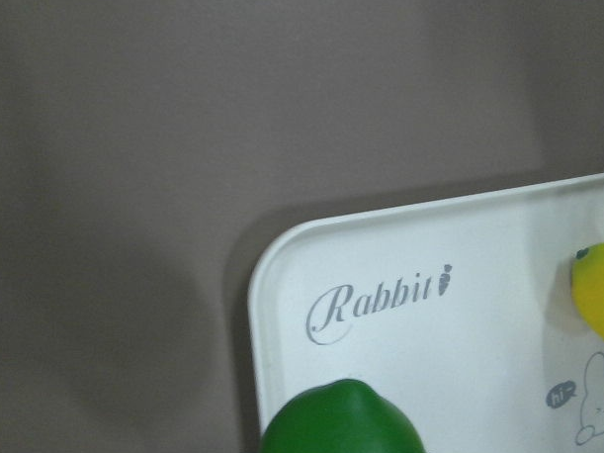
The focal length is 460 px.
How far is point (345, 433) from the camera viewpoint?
113 mm

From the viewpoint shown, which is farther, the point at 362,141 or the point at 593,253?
the point at 593,253

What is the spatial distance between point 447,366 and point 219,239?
5.77 inches

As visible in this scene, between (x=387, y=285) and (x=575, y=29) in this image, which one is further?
(x=575, y=29)

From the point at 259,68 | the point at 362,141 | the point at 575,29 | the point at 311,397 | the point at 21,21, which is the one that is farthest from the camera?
the point at 575,29

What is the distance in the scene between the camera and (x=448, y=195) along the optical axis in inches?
9.65

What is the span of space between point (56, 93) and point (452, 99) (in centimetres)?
18.4

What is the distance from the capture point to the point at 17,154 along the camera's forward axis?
163 millimetres

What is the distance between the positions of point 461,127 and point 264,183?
4.52 inches

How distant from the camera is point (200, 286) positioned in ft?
0.63

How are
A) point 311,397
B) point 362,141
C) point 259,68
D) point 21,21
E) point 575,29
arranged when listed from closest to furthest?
point 311,397 < point 21,21 < point 259,68 < point 362,141 < point 575,29

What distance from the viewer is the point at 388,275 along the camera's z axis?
0.757 ft

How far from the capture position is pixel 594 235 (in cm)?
29.4

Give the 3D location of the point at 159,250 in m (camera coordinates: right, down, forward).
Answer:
(-0.057, 0.010, 0.185)

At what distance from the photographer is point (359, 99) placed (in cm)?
21.8

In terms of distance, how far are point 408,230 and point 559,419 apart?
178 millimetres

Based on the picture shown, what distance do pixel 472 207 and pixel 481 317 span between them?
0.06 metres

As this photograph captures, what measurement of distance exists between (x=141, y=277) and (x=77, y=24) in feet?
0.32

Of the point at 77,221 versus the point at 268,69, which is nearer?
the point at 77,221

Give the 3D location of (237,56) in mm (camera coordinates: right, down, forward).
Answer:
(-27, -71, 192)

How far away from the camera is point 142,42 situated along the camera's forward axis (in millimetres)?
177

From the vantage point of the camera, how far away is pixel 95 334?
0.18 meters

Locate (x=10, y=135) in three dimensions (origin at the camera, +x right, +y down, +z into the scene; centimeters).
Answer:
(-10.2, -3.2, 16.1)
